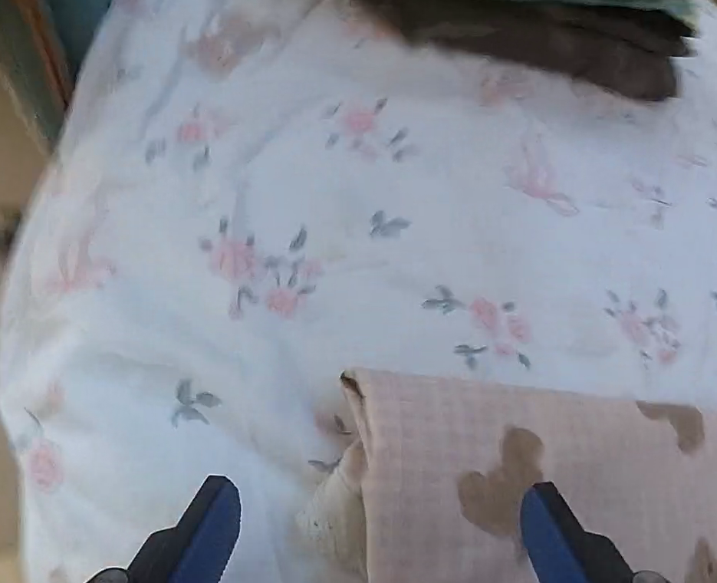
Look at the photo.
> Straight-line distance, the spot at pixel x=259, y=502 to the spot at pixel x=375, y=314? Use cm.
9.6cm
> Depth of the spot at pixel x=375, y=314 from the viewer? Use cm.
21.3cm
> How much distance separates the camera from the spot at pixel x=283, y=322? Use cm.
20.2cm
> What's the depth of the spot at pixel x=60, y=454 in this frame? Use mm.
166mm
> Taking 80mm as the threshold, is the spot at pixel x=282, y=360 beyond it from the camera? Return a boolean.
true
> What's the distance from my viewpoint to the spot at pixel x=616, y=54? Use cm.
31.0cm
